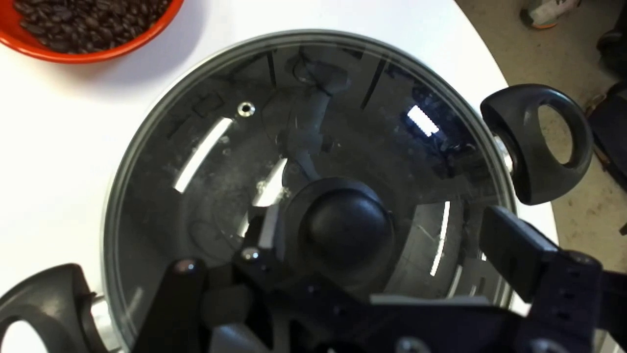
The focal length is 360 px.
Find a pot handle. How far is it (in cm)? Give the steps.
Location: (545, 178)
Edges: (520, 85), (566, 192)
Size in pixels = √((566 − 520)² + (192 − 85)²) = 116 px
Physical size ≈ 8.0 cm
Depth = focal length × physical size / size in pixels = 360 × 8.0 / 116 = 24.8 cm
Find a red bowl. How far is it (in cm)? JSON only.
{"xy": [18, 39], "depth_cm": 24.7}
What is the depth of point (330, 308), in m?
0.087
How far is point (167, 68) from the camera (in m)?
0.318
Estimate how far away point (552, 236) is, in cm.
35.6
